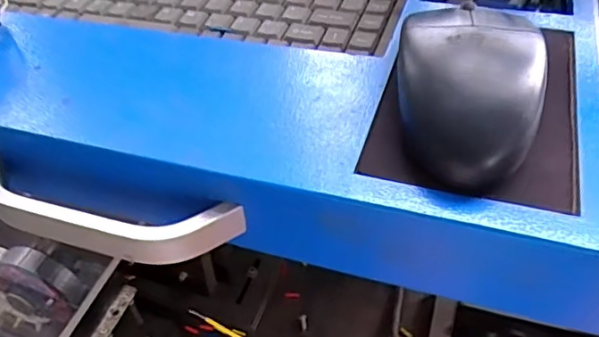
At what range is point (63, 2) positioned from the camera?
0.38 m

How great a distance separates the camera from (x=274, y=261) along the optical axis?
0.63m

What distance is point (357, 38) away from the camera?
1.068ft

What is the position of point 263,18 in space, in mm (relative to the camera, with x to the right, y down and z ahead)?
(-23, -97, 350)

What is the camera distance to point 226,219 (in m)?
0.23

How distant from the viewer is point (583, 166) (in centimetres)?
21.5

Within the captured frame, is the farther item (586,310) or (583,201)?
(586,310)

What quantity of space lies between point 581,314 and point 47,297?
18.30 inches

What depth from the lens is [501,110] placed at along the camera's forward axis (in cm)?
20.4

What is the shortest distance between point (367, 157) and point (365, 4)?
16.3cm

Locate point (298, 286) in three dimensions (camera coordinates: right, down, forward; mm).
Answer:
(-1, 129, 610)

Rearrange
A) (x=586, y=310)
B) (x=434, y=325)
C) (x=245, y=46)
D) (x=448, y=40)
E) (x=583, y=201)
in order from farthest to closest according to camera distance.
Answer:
1. (x=434, y=325)
2. (x=586, y=310)
3. (x=245, y=46)
4. (x=448, y=40)
5. (x=583, y=201)

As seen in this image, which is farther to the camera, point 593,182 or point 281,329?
point 281,329

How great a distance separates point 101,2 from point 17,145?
0.506 ft

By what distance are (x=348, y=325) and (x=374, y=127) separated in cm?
38.2

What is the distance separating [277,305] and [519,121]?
43.1cm

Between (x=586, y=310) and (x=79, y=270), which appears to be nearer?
(x=586, y=310)

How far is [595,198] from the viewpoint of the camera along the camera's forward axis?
0.20m

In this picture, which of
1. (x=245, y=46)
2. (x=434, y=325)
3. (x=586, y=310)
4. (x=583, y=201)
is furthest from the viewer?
(x=434, y=325)

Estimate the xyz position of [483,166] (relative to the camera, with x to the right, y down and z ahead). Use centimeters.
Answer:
(6.8, -0.1, 20.8)

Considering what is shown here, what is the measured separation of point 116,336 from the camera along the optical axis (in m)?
0.54

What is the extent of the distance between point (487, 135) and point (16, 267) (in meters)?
0.45

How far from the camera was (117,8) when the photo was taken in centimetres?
37.2
